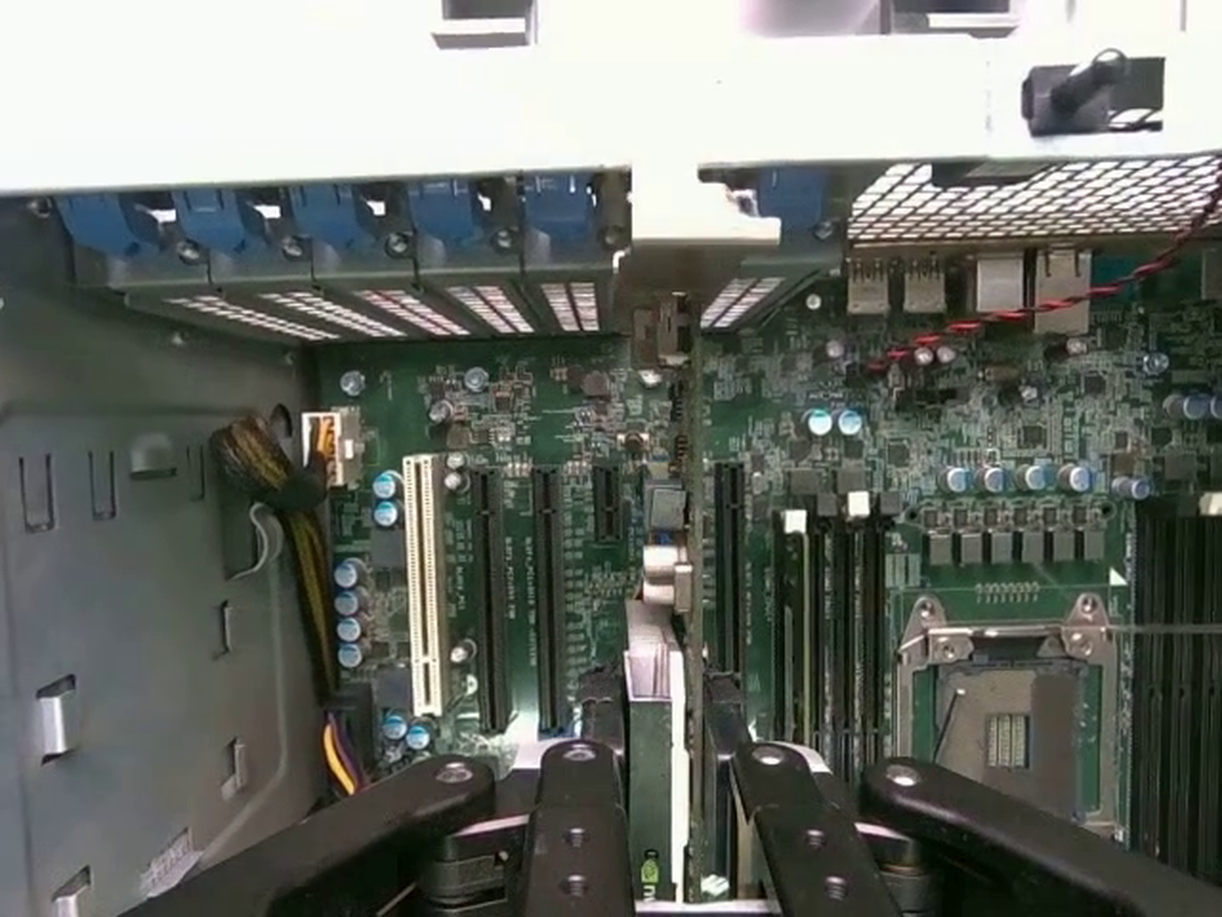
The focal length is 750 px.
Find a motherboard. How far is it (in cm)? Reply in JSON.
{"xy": [927, 516], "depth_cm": 25.4}
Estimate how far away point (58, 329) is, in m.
0.14
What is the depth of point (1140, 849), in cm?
25.9
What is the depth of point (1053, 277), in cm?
22.1
